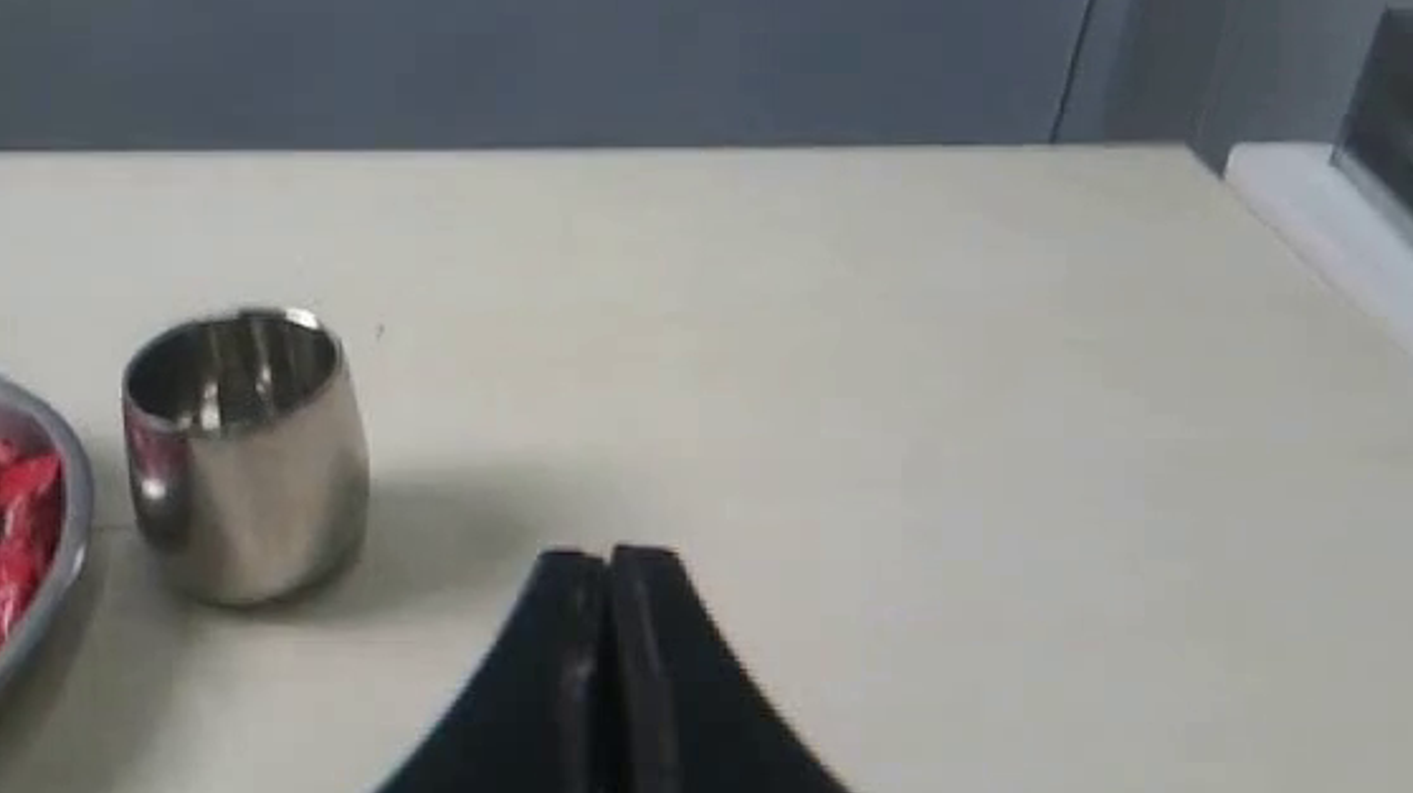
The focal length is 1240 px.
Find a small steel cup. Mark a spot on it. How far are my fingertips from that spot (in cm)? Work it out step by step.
Where the fingertips would meet: at (608, 637), depth ≈ 12.0 cm
Small steel cup: at (249, 469), depth ≈ 36.8 cm
Ahead = object depth − fingertip depth = 36.8 − 12.0 = 24.8 cm
Right of the fingertips ≈ -10.7 cm
Down from the fingertips ≈ 1.6 cm
Total distance = √(ahead² + right² + down²) = √(24.8² + (-10.7)² + 1.6²) = 27.1 cm
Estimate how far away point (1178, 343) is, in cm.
55.2
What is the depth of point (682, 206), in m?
0.646
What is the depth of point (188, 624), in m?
0.405
